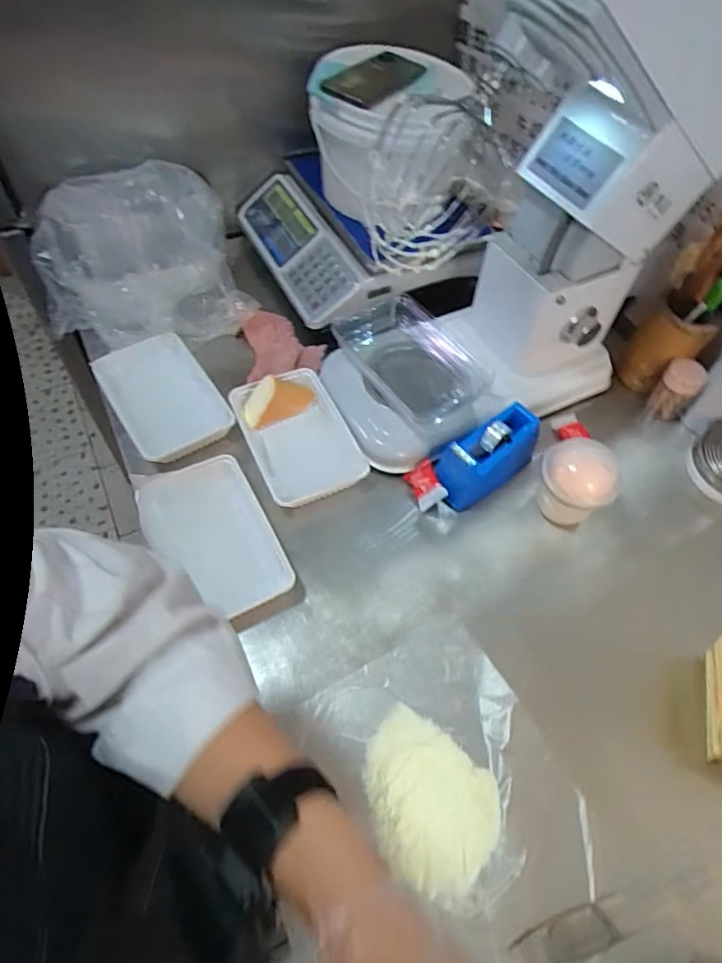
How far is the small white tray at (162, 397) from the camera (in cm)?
75.7
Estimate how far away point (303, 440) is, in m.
0.712
